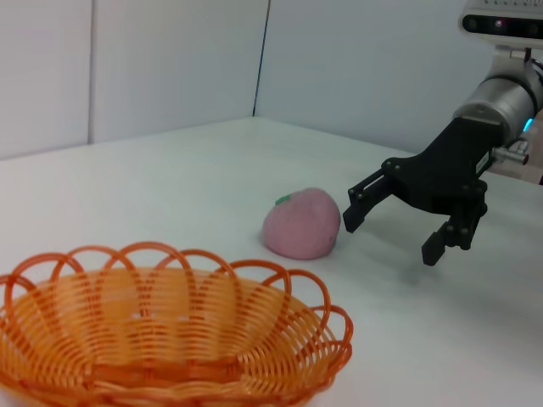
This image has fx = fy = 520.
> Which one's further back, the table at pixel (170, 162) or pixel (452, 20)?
pixel (452, 20)
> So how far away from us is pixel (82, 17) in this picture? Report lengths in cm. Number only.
52.4
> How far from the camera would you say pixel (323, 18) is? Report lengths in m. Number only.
0.778
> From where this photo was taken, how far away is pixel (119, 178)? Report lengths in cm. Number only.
50.0
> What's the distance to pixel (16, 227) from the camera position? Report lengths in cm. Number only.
37.3
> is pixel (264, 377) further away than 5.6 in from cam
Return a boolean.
True
